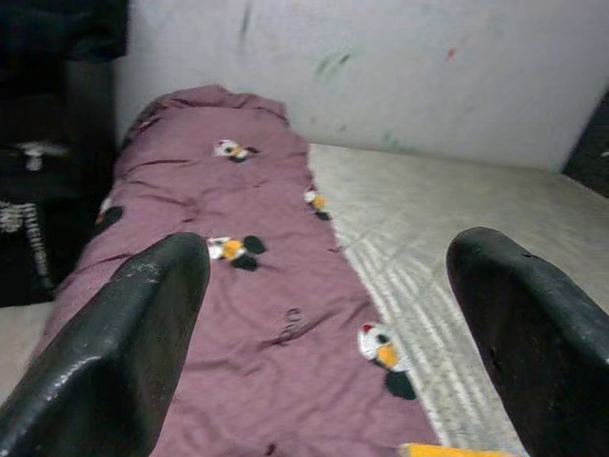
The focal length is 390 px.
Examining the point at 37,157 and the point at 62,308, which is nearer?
the point at 62,308

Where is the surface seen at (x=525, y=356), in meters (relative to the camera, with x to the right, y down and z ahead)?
(0.040, 0.023, 0.070)

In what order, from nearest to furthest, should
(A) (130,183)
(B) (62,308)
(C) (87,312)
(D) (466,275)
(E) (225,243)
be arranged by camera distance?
(C) (87,312) < (D) (466,275) < (B) (62,308) < (E) (225,243) < (A) (130,183)

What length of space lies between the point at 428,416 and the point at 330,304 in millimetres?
216

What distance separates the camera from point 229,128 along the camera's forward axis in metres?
1.146

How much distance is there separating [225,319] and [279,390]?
0.140m

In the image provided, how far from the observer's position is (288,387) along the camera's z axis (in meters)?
0.499

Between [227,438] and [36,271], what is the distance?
82.6 cm

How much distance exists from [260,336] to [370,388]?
168 mm

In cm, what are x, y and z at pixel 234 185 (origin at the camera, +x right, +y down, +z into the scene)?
(-17.2, -10.4, 93.4)

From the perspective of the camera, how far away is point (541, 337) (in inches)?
2.58

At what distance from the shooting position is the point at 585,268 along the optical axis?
96.8 cm

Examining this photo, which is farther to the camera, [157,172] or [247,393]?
[157,172]

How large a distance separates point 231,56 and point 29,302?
912 mm

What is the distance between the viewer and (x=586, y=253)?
3.423ft

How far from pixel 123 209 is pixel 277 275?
35.4 centimetres

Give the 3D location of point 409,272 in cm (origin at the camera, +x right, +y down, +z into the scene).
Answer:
(21.4, 9.2, 80.3)

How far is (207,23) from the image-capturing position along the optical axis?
3.826ft

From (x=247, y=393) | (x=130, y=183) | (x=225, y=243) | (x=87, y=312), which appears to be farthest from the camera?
(x=130, y=183)

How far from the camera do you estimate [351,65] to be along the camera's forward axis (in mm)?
1312

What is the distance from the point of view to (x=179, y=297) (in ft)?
0.268

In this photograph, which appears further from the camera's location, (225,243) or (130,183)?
(130,183)

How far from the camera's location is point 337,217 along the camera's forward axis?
37.30 inches
